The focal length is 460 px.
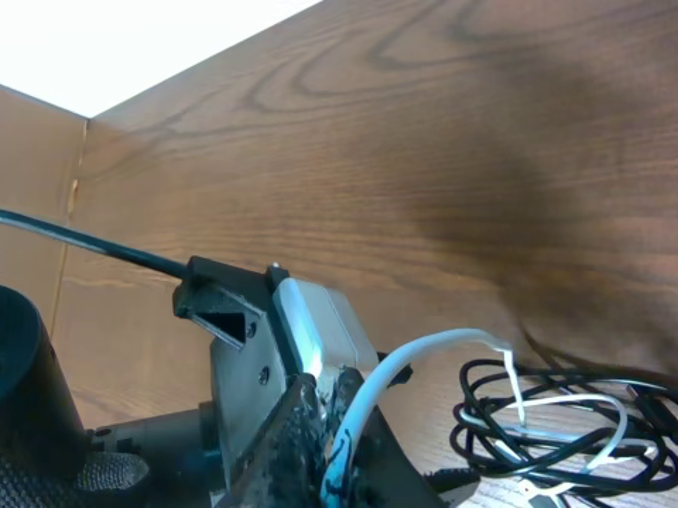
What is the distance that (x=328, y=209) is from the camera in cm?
48.8

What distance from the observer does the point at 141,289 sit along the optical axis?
0.69 m

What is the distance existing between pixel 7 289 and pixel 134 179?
2.236ft

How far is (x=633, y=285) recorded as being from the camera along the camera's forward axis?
31.5cm

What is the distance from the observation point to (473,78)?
412mm

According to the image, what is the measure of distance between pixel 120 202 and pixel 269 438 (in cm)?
80.5

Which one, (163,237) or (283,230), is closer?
(283,230)

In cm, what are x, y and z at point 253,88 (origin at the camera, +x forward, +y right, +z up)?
(60.2, -11.4, 22.1)

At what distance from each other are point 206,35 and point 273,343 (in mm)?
618

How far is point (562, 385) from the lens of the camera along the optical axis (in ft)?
1.07

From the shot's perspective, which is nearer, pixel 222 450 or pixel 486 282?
pixel 222 450

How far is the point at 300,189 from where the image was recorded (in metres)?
0.52

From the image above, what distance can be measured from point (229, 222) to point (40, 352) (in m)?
0.47

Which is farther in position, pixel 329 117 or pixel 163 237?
pixel 163 237

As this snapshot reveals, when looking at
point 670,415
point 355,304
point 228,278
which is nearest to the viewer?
point 228,278

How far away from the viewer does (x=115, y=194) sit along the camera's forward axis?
792 mm

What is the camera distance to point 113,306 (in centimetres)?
73.0

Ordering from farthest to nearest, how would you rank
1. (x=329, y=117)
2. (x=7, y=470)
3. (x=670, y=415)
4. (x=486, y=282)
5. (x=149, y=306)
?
(x=149, y=306), (x=329, y=117), (x=486, y=282), (x=670, y=415), (x=7, y=470)

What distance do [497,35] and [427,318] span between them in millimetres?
254

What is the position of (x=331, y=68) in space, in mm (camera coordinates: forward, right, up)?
(520, -9, 212)

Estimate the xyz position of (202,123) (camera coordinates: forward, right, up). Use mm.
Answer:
(662, -200, 192)

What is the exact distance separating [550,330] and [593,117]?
0.16 m

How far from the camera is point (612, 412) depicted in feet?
1.01
